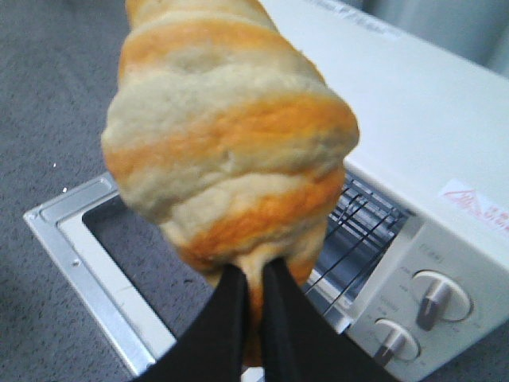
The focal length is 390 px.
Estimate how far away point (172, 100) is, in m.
0.109
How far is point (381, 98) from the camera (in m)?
0.300
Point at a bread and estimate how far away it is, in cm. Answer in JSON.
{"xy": [231, 136], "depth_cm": 10.7}
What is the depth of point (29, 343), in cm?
33.7
